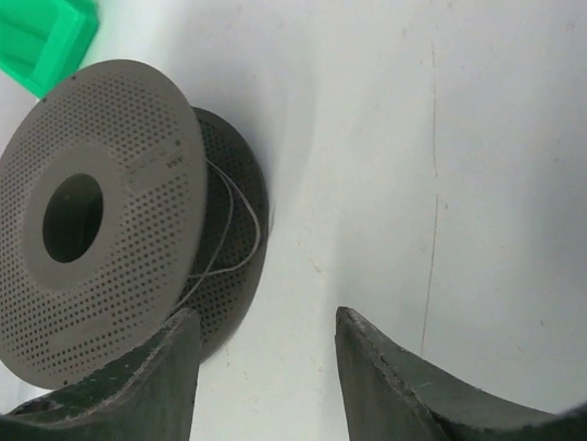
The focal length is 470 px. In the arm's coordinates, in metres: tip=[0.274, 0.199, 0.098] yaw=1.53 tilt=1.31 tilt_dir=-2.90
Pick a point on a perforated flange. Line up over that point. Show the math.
Perforated flange: pixel (100, 313)
Going straight down, the gripper lands at: (407, 342)
Offset right in the image ≈ -0.125 m
Offset up in the image ≈ 0.019 m
Image right, in the arm's axes = (cos(yaw), sin(yaw)) = (cos(1.53), sin(1.53)) = (0.041, 0.999)
Image up, in the arm's axes = (-sin(yaw), cos(yaw)) = (-0.999, 0.041)
Move = offset right · image right + offset up · image up = -0.125 · (0.041, 0.999) + 0.019 · (-0.999, 0.041) = (-0.024, -0.124) m
New position = tip + move = (0.274, 0.199) + (-0.024, -0.124) = (0.250, 0.075) m
Distance to move = √((-0.024)² + (-0.124)²) = 0.126 m
Lined up before moving (within 0.02 m)? 0.126 ≥ 0.02, so no
